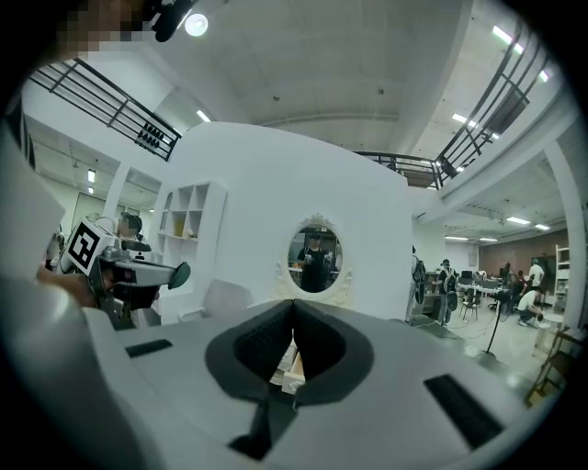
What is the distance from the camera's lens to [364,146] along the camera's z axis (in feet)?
15.38

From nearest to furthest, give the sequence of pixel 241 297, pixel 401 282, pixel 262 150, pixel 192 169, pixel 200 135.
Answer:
pixel 401 282, pixel 241 297, pixel 262 150, pixel 192 169, pixel 200 135

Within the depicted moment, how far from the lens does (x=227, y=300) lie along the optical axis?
4.016ft

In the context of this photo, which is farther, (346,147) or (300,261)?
(346,147)

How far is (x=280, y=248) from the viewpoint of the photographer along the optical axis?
121.8 centimetres

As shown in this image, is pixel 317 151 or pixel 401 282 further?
pixel 317 151

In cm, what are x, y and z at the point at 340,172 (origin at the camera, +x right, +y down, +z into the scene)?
(43.5, -56.8, 120.1)

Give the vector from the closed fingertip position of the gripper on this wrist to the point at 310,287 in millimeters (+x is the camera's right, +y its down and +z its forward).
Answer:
(144, 409, 1010)

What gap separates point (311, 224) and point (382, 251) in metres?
0.62

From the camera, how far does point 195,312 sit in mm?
1098

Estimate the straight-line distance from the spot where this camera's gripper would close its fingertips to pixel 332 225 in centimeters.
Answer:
106.2

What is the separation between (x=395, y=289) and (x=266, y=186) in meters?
1.51

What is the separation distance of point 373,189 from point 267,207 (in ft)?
3.25

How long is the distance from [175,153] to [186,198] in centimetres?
184.0

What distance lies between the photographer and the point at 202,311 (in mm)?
1199

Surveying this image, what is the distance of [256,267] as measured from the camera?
1252mm

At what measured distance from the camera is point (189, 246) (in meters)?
1.48

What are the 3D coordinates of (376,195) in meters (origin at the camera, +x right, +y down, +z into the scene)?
(0.717, -0.322, 1.086)

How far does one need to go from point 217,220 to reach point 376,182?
166.5cm

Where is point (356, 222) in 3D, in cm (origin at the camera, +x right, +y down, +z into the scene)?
(51.4, -8.5, 108.9)

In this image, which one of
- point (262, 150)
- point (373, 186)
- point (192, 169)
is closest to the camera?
point (373, 186)

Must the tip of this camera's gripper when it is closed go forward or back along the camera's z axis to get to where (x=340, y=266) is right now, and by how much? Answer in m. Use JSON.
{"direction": "forward", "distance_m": 0.970}

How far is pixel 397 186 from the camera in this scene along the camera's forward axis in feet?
3.48

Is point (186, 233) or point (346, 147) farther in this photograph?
point (346, 147)

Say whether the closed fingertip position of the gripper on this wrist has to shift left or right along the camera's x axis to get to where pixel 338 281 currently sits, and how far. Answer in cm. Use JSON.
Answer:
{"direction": "right", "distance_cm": 35.7}

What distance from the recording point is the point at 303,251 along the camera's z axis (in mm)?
1186

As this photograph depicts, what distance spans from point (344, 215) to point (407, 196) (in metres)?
0.62
